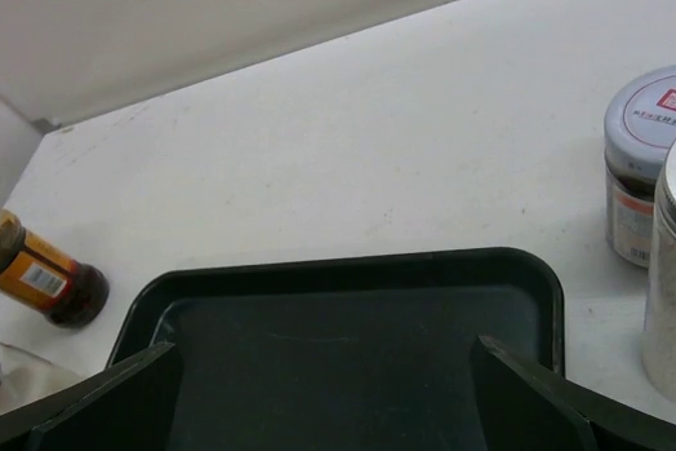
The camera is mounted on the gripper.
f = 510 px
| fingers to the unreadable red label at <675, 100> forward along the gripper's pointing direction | 12.9 centimeters |
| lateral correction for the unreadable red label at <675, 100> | right |
